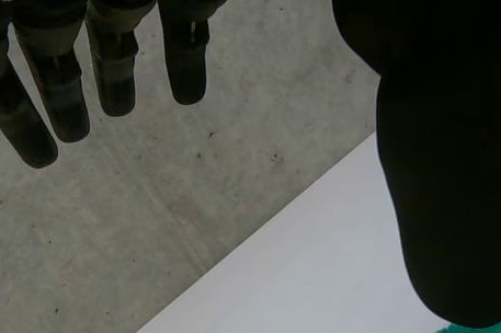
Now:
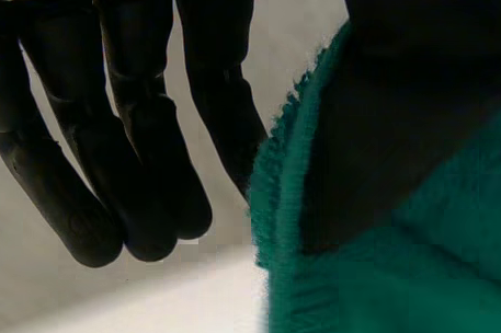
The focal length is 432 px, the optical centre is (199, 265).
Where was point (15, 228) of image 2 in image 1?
out of view
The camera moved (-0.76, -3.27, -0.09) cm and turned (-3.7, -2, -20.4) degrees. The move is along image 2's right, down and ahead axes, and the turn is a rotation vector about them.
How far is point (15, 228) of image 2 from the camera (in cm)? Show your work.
Match in image 1: out of view, so can't triangulate
Depth ~ 58.6 cm
